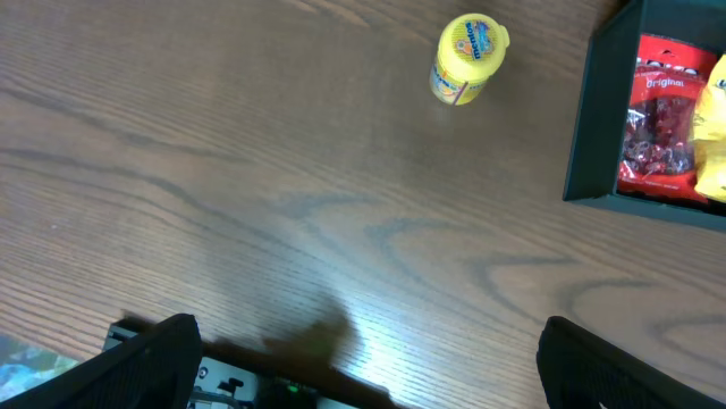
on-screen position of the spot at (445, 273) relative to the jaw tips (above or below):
Above
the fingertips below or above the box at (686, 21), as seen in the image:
Below
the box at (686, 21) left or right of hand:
Right
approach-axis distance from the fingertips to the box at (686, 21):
30 cm
